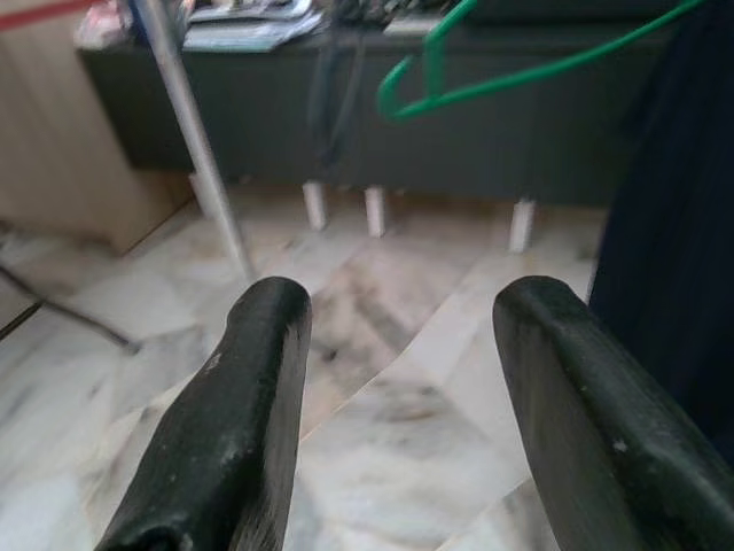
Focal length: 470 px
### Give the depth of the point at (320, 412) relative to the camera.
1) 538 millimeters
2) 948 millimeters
2

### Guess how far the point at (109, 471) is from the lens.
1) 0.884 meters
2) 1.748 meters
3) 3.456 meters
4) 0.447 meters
1

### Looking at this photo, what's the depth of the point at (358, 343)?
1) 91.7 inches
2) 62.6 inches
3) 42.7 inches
3

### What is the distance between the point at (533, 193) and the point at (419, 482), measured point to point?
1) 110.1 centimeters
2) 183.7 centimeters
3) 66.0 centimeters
3

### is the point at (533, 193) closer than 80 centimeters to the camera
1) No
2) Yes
1

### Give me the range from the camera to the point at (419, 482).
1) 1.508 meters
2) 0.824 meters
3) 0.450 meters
2

